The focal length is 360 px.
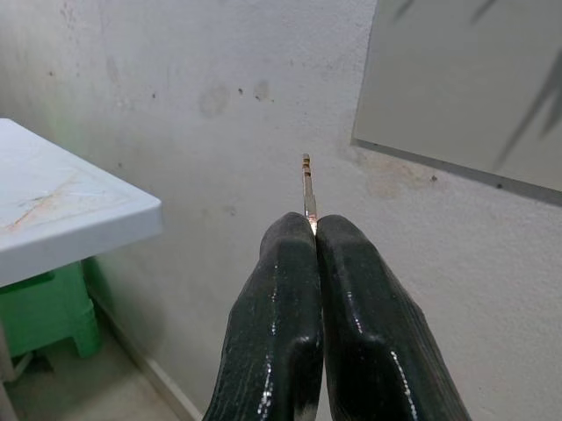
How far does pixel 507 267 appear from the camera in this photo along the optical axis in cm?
29.6

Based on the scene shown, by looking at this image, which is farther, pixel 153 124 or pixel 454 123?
pixel 153 124

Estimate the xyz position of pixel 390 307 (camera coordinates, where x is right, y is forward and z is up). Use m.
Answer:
(0.019, 0.062, -0.017)

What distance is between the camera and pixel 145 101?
67.4 centimetres

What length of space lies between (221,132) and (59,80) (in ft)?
2.263

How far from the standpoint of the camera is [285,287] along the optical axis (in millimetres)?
64

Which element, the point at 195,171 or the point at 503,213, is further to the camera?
the point at 195,171

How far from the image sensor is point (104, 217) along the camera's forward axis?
44.1cm

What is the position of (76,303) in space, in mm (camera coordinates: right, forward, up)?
(-553, 967, -260)

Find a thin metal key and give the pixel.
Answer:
(306, 189)

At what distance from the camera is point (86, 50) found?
0.812 m

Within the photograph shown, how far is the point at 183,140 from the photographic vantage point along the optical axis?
0.604 m

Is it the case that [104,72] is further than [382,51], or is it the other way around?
[104,72]

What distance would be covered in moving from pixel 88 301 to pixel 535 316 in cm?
104.7

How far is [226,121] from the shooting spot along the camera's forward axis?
512mm

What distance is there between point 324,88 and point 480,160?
0.175 meters

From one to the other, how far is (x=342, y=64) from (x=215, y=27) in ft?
0.710

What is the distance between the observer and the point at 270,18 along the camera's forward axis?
41.4 centimetres
